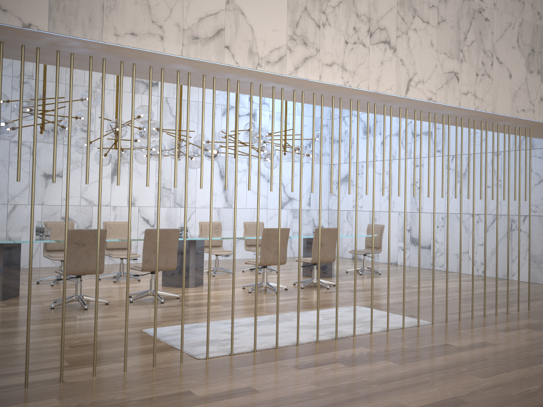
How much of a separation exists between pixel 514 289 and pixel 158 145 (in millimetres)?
6375

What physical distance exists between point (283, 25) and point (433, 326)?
374 centimetres

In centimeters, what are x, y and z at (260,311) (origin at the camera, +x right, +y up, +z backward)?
(-13, -136, -718)

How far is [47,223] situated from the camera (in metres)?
9.52

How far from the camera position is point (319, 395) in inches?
159

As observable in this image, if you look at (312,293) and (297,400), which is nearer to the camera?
(297,400)

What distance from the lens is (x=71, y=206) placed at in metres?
11.8

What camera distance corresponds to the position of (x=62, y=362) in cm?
427

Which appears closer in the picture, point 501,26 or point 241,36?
point 241,36

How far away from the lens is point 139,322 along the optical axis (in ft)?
20.9

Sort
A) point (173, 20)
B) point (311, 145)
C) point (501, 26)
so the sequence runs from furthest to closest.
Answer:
point (311, 145) → point (501, 26) → point (173, 20)

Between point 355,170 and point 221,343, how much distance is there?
9857 mm

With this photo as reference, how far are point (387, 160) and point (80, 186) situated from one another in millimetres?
7044

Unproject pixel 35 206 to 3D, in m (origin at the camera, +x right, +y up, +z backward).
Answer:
(-4.70, -0.05, -11.44)

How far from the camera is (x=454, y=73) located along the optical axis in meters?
6.28

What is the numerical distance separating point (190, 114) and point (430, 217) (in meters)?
5.98

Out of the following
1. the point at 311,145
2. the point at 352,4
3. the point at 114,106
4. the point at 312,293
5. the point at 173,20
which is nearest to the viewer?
the point at 173,20

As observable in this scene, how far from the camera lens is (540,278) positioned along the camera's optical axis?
33.9ft

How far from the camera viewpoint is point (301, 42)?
512cm

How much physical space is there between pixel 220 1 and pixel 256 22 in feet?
1.20

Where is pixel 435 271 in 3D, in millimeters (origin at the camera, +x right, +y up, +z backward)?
(3487, -1456, -12022)

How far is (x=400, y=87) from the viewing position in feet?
19.1
